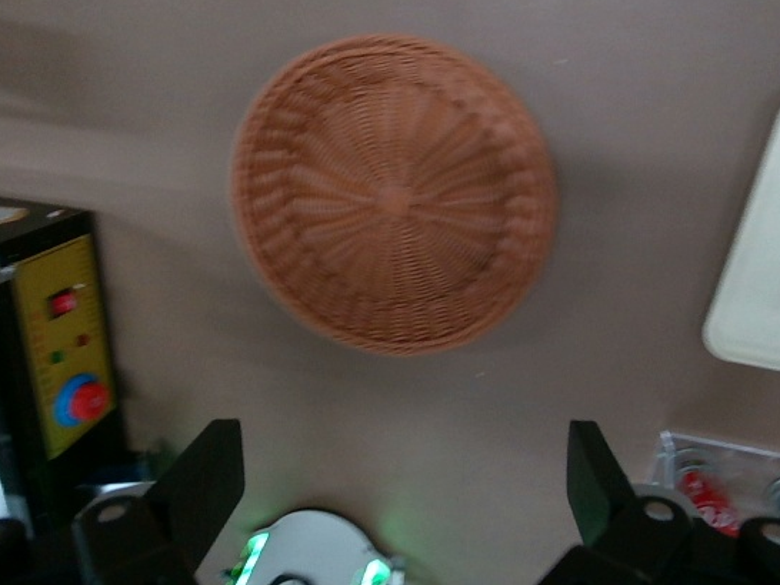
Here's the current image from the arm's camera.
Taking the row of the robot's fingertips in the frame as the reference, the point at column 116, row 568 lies below it.
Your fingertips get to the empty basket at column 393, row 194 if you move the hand 4.1 cm to the left, 4.4 cm up and 38.6 cm forward.
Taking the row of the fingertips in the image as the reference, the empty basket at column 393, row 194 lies above it.
